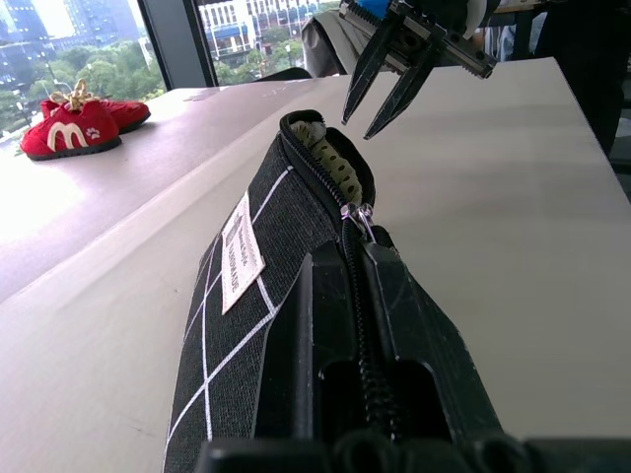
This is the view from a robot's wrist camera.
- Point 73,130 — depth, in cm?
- 52.3 centimetres
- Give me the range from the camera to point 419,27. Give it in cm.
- 22.6 centimetres
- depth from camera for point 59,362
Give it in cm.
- 20.4 centimetres
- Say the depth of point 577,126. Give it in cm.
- 35.4 centimetres
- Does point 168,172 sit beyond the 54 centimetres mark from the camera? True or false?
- false
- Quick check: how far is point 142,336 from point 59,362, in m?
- 0.043 metres
